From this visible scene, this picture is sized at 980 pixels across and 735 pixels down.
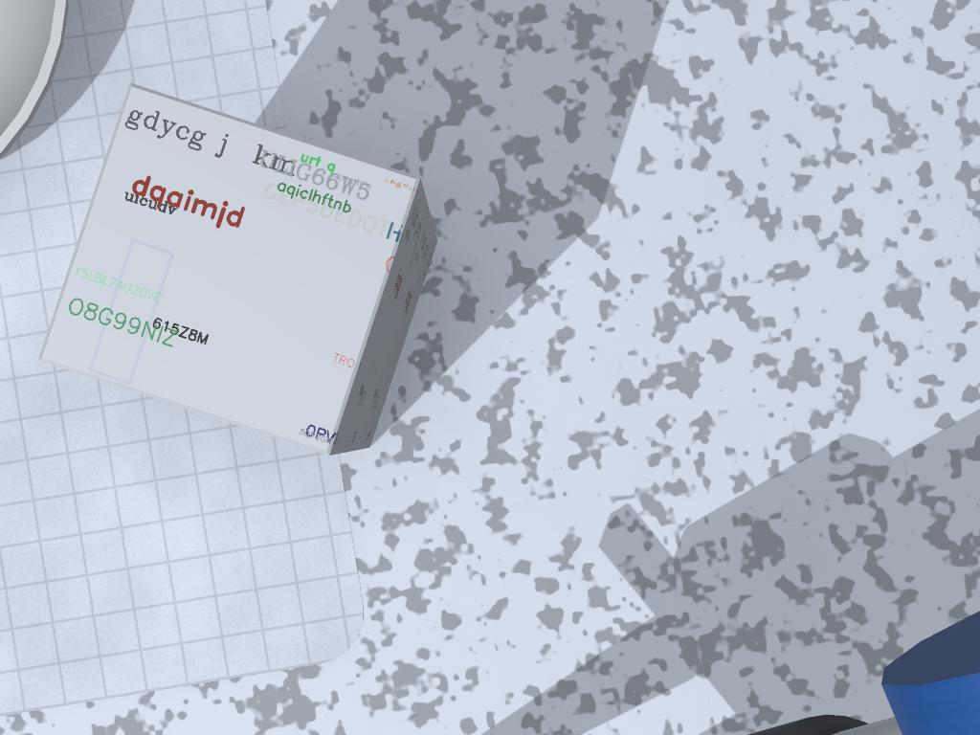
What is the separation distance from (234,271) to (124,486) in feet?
0.655

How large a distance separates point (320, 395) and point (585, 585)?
205 millimetres

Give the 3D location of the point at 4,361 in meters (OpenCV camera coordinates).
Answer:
(-0.148, -0.002, 0.712)

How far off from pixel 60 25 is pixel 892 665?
1.132ft

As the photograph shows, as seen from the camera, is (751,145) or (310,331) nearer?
(310,331)

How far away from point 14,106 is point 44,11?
1.15 inches

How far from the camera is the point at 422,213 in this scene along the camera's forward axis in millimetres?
584

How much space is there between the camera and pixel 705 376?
71.2 cm

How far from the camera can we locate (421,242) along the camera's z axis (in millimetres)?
623

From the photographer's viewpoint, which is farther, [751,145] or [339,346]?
[751,145]

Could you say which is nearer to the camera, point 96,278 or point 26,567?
point 96,278

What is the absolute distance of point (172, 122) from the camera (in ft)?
1.732

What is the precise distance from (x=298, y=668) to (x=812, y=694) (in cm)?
15.6

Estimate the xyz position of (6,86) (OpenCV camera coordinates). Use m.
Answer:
(-0.144, -0.084, 0.698)

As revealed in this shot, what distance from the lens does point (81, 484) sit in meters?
0.711

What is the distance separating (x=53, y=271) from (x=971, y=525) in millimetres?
290

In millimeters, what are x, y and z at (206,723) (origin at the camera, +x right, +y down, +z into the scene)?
(-86, 108, 710)

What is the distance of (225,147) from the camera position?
0.528 m

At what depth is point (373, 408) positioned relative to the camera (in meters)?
0.656

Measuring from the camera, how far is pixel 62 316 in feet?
1.729

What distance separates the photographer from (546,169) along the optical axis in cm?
71.4
